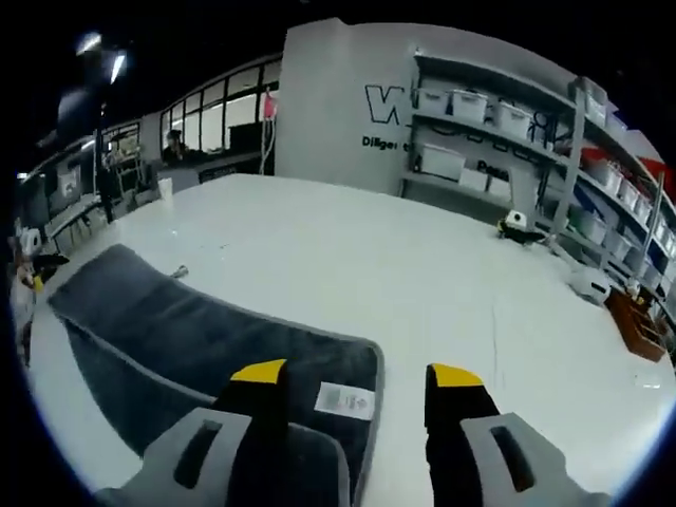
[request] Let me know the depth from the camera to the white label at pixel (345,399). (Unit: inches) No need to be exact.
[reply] 7 inches.
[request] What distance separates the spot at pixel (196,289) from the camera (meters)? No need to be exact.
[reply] 0.28 meters.
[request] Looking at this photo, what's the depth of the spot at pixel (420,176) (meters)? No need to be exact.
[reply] 1.71 meters.
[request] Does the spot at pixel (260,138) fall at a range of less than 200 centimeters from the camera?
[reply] No.
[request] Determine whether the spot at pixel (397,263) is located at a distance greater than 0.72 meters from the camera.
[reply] No.
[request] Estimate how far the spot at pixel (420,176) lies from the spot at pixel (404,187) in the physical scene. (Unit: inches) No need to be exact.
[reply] 23 inches.
